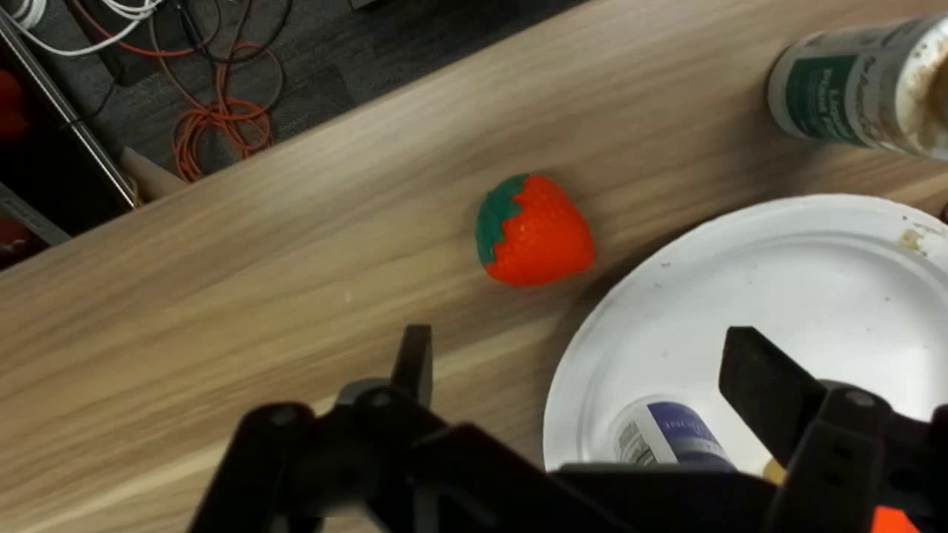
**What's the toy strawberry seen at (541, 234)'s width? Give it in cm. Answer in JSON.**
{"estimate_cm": 4.3}

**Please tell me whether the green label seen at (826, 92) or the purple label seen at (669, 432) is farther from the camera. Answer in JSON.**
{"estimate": "purple label"}

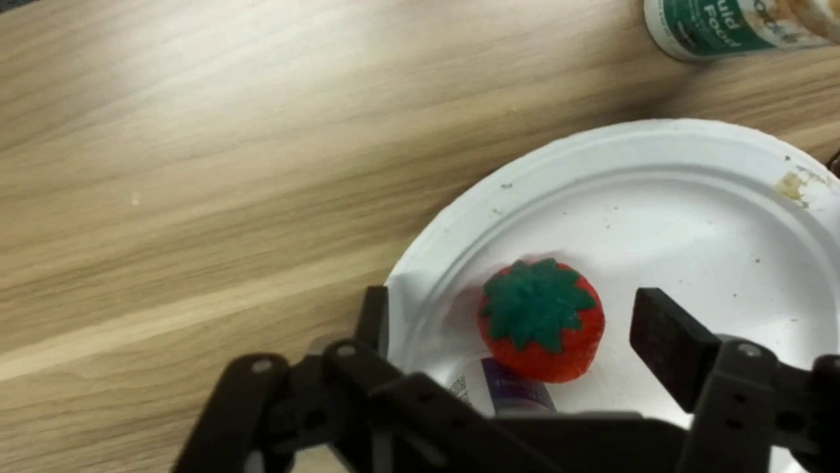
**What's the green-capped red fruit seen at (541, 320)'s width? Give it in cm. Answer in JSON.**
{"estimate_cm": 4.4}

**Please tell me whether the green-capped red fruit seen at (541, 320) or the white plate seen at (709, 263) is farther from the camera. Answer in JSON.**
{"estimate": "white plate"}

